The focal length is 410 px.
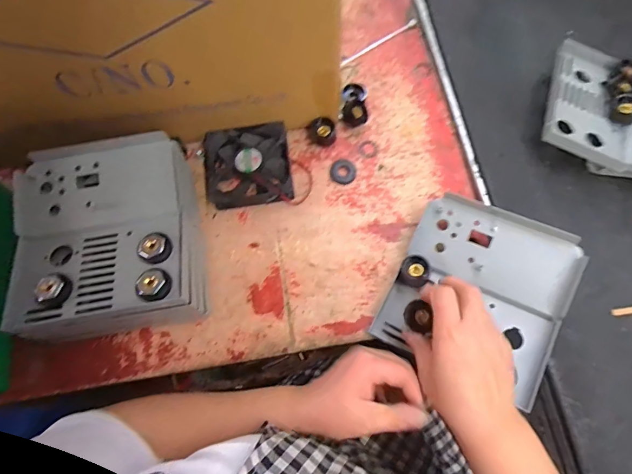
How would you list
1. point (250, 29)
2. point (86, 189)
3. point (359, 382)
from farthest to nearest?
point (86, 189) → point (250, 29) → point (359, 382)

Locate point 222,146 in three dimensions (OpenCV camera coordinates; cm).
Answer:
(-11.1, -10.8, 49.0)

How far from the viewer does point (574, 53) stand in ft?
1.619

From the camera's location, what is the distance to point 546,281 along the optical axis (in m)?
0.394

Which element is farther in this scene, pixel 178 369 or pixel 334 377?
pixel 178 369

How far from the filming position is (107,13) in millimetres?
503

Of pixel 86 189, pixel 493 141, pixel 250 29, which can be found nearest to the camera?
pixel 250 29

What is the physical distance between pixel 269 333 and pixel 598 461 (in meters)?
0.323

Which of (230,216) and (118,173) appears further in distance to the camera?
(230,216)

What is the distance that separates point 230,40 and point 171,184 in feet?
0.481

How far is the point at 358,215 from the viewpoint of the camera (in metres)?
0.466

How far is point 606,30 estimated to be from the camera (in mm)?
538

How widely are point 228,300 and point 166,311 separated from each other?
0.082m

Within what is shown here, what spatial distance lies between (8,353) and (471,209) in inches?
20.01

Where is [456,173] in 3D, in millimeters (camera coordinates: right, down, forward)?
(165, -75, 474)

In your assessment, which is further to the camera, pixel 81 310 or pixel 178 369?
pixel 178 369

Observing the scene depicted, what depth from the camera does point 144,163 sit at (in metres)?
0.410

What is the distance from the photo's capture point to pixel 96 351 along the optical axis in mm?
439

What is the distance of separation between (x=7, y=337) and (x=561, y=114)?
64.6cm

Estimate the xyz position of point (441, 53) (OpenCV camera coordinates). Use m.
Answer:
(0.161, -0.235, 0.518)

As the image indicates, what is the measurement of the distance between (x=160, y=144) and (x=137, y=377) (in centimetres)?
24.0

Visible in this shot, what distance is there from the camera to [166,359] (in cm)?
43.2

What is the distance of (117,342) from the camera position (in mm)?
441
